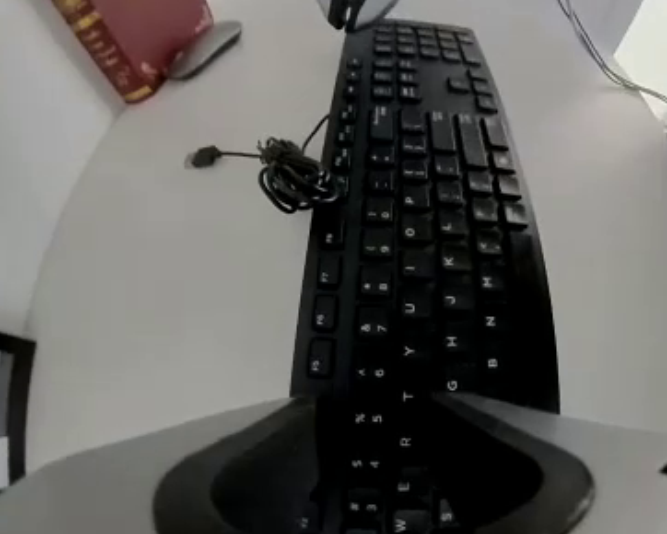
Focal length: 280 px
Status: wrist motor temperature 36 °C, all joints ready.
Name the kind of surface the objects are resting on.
A smooth, white tabletop
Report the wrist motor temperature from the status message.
36 °C
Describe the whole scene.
A black keyboard lies across a white surface, with its coiled black cable beside it. A red book with gold markings on its spine is at the upper left, next to a dark grey rounded object. Dark gripper fingers reach in from the bottom of the view, over part of the keyboard.
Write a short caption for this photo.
Black keyboard with a bundled cable
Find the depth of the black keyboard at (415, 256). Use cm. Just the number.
13.7
